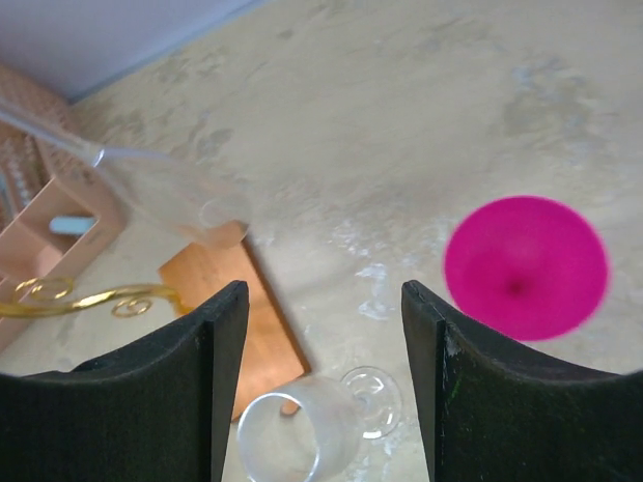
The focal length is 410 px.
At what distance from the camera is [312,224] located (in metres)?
0.468

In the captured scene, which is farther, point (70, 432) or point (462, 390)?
point (462, 390)

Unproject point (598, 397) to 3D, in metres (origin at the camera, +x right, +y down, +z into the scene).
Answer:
(0.031, 0.018, 0.045)

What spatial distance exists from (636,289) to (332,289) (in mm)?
274

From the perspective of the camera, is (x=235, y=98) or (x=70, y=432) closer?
(x=70, y=432)

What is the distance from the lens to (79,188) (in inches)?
22.19

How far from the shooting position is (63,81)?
2.305 ft

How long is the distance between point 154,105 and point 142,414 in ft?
2.133

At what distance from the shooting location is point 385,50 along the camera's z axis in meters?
0.481

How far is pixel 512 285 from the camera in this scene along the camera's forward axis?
27.1cm

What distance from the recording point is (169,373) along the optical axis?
7.6 centimetres

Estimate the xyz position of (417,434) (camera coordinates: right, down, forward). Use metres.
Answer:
(0.089, 0.181, 0.373)

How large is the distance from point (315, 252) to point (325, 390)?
8.05 inches

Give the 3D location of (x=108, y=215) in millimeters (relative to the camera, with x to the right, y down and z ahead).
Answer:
(-300, -36, 574)

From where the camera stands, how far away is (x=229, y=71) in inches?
22.74

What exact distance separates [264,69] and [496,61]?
0.960 feet

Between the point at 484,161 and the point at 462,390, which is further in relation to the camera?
the point at 484,161

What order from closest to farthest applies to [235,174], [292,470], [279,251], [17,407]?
[17,407] → [292,470] → [279,251] → [235,174]

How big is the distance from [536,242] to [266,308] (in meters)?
0.286

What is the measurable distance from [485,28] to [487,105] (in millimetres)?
93

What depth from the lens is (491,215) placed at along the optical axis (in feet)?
0.784

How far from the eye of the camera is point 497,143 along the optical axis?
1.325 feet

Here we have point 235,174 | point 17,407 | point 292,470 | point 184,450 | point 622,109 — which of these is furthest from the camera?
point 235,174
